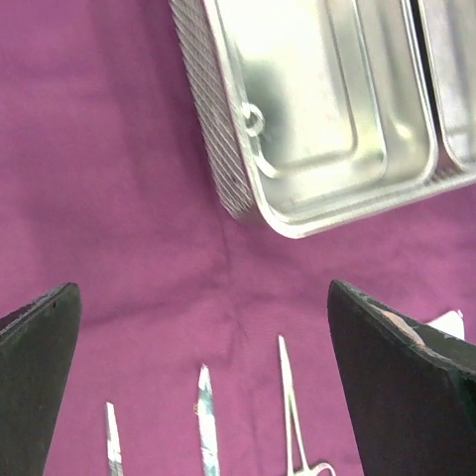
### left/right distance from the fingertips to the shiny two-compartment steel tray at (310, 86)
Right by 0.082 meters

### Along the approach vector, what's the offset from the TCP to the shiny two-compartment steel tray at (310, 86)?
0.216 meters

